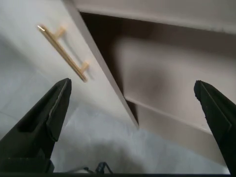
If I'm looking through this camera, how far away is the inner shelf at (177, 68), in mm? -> 466 millimeters
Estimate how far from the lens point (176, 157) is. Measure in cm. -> 71.9 centimeters
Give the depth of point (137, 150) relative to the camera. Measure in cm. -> 78.3 centimeters
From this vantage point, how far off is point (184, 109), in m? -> 0.408 meters
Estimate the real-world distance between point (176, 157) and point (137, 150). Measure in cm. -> 18.1 centimeters
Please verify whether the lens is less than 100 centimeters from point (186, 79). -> Yes
